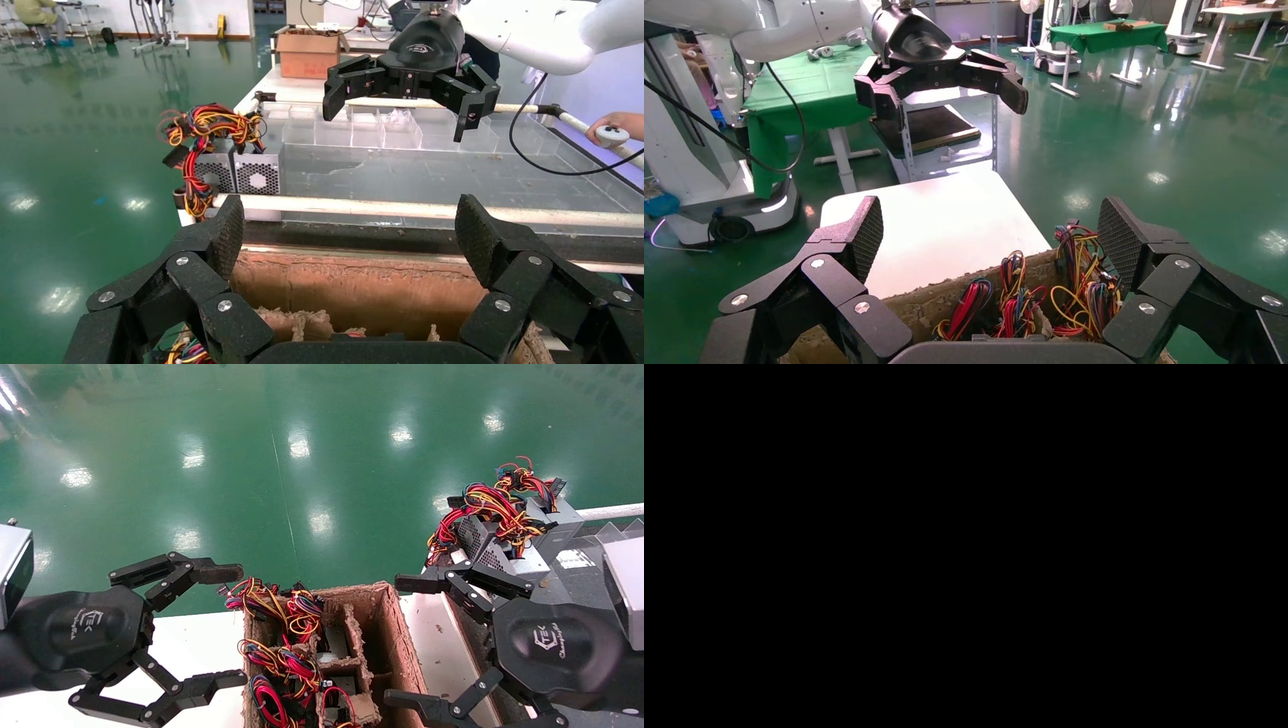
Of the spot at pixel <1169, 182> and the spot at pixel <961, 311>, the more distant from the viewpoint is the spot at pixel <1169, 182>.
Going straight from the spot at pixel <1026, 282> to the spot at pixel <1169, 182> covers 6.7 ft.
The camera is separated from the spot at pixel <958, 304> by 1.3 ft.
